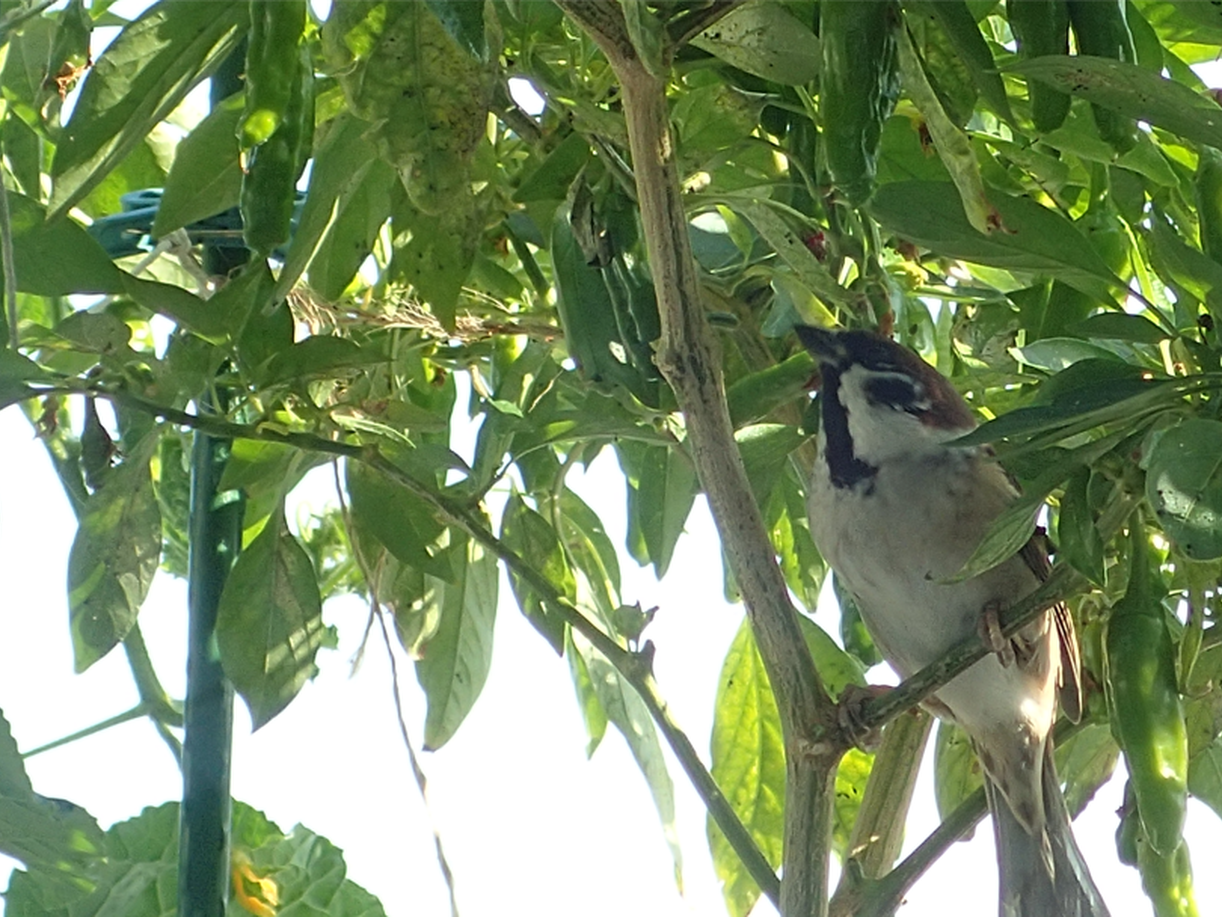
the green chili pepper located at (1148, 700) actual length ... 68 mm
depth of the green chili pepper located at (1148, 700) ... 531 mm
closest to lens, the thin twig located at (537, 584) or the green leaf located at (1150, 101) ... the green leaf
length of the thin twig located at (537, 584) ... 195 mm
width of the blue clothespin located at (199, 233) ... 14 mm
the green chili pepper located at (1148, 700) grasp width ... 14 mm
